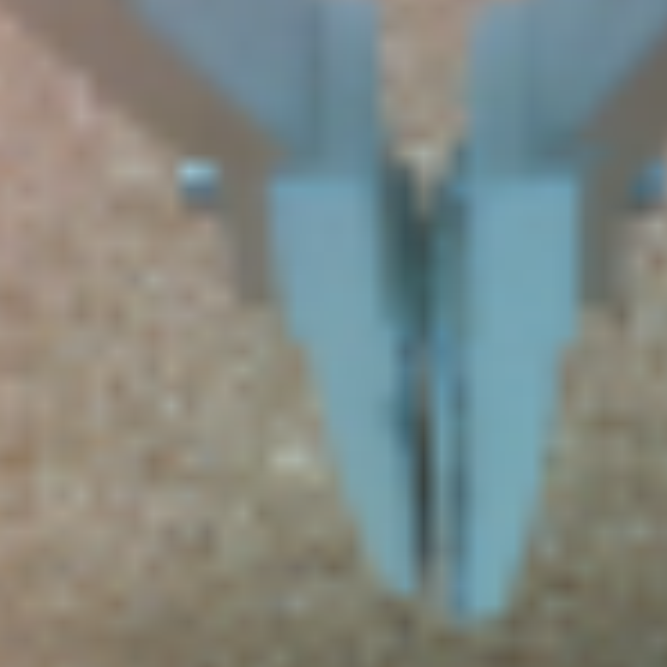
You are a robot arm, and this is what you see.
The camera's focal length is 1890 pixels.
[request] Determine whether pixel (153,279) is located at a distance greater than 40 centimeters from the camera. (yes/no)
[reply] no
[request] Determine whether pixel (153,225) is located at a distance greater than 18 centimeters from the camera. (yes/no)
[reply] yes
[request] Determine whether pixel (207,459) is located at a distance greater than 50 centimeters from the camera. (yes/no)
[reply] no
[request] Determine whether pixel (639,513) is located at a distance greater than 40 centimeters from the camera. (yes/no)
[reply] no
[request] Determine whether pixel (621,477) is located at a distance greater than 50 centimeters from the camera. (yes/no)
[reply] no
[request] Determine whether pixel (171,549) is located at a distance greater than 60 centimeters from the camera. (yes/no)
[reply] no
